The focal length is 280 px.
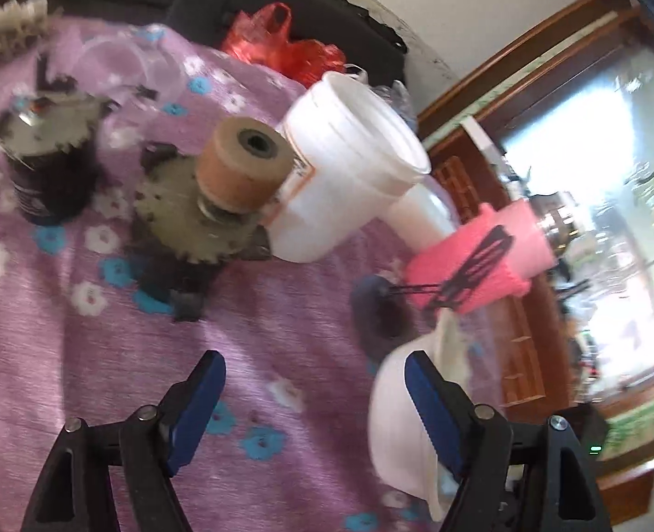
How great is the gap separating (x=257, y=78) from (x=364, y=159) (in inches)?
9.08

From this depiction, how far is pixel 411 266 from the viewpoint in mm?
283

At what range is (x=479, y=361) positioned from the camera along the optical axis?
30.2 cm

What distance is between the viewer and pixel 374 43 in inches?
35.42

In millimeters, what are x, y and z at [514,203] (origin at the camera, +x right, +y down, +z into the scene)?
(164, -56, 204)

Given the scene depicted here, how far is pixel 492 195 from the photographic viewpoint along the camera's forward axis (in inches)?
34.89

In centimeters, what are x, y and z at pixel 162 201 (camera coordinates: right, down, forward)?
(-6.5, -2.7, 9.7)

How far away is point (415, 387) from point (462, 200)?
106.8 centimetres

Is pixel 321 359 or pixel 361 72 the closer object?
pixel 321 359

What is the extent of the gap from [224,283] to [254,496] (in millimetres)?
121

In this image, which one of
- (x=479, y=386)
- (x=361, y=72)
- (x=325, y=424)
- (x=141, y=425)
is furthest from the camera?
(x=361, y=72)

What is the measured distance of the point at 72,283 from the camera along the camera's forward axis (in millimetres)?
98

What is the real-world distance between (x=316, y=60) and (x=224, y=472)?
37.97 inches

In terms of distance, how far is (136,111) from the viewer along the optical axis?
10.1cm

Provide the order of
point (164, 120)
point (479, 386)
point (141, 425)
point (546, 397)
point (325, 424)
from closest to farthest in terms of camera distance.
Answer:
point (141, 425), point (325, 424), point (164, 120), point (479, 386), point (546, 397)

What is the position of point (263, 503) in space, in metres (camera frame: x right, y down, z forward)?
(-0.032, 0.124, 0.107)

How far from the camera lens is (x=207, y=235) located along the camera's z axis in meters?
0.104

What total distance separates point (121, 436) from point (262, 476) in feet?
0.297

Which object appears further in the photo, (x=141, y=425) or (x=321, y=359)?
(x=321, y=359)

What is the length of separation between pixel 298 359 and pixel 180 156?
0.129 meters

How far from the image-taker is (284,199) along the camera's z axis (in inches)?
5.92

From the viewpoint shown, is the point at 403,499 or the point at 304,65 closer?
the point at 403,499

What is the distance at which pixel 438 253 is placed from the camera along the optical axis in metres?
0.257
